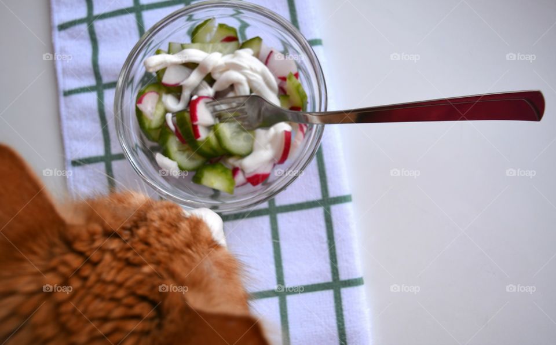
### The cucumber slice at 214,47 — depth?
The cucumber slice at 214,47 is at a depth of 35.3 cm.

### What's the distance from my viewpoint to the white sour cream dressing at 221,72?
From the viewpoint of this photo, the white sour cream dressing at 221,72 is 34.5 cm away.

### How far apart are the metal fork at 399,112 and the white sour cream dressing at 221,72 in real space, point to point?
The distance from the metal fork at 399,112 to the white sour cream dressing at 221,72 is 11.1 cm.

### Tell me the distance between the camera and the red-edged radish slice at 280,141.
The red-edged radish slice at 280,141 has a depth from the camera of 34.2 cm.

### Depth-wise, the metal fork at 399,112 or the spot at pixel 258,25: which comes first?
From the camera's viewpoint, the closer of the metal fork at 399,112 and the spot at pixel 258,25 is the metal fork at 399,112.

